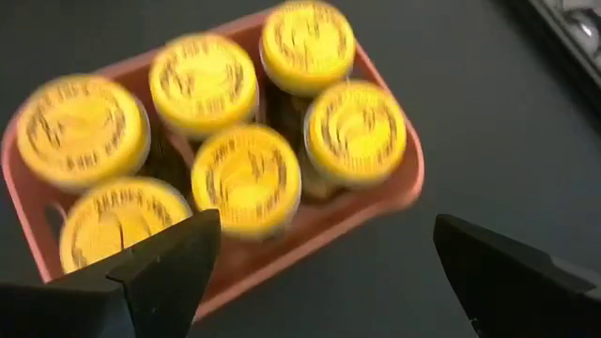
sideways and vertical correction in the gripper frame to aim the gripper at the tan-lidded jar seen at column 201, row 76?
2.2 inches left and 1.9 inches up
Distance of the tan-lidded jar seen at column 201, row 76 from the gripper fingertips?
3.5 inches
